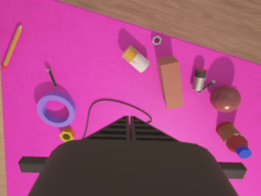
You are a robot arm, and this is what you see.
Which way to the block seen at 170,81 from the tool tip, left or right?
right
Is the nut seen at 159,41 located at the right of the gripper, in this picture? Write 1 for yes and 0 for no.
1
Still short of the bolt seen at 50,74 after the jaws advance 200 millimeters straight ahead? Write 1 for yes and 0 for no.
1
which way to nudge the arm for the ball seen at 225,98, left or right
right
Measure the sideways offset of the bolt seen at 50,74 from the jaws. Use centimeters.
20 centimeters left
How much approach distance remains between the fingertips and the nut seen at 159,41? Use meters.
around 0.28 meters
